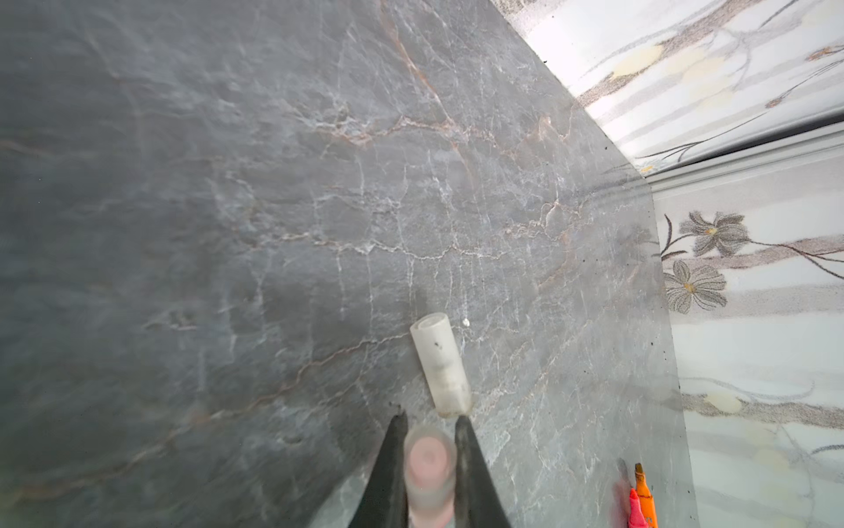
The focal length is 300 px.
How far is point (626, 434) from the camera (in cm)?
28.4
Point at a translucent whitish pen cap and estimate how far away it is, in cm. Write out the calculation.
Pixel: (432, 334)
Edges: (424, 372), (461, 360)
Apparent size = √((461 - 424)² + (372 - 360)²) = 39 px
Physical size ≈ 1.4 cm
Depth = focal length × physical size / apparent size = 300 × 1.4 / 39 = 10.8 cm
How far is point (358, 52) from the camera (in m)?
0.11
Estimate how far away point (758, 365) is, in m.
0.52
